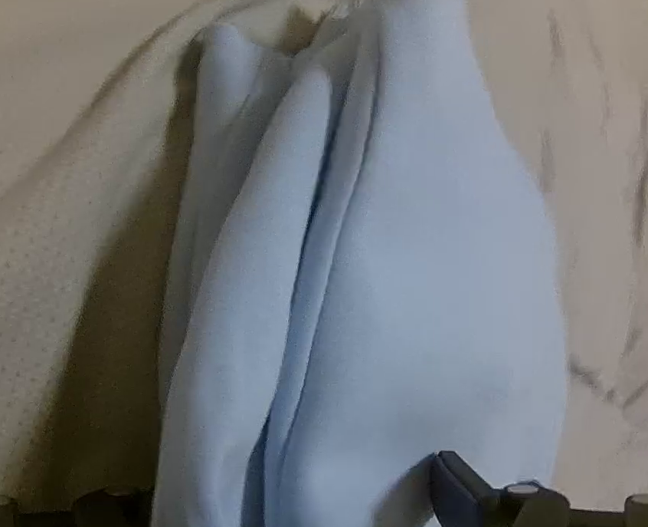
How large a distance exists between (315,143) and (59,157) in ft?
0.18

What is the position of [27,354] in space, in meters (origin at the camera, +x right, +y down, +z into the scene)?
(-0.061, 0.017, 0.106)

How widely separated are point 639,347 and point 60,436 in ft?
2.03

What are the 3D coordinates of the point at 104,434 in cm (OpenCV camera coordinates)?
(-4.8, 3.6, 11.5)

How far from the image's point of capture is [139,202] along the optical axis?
129 millimetres

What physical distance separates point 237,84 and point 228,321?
0.07 metres

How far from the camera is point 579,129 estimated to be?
0.41 meters

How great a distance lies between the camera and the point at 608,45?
1.689 ft

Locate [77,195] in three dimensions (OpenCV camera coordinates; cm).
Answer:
(-5.3, -1.6, 11.6)

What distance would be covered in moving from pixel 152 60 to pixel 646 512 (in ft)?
0.47

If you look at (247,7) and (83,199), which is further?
(247,7)

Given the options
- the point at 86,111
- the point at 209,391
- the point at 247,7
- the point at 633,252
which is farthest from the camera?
the point at 633,252

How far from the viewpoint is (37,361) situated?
0.352 feet

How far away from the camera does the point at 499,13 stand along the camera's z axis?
11.97 inches

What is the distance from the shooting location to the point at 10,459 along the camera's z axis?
0.325 ft

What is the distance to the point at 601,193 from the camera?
44.8cm

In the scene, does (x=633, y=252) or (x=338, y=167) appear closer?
(x=338, y=167)

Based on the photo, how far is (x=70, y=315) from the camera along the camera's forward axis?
0.11 m

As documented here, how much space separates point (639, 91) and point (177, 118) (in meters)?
0.67

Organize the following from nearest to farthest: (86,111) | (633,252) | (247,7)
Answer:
(86,111)
(247,7)
(633,252)

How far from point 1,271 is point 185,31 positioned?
7.8 cm

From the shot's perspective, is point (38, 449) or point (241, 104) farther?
point (241, 104)

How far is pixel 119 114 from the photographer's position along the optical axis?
126mm
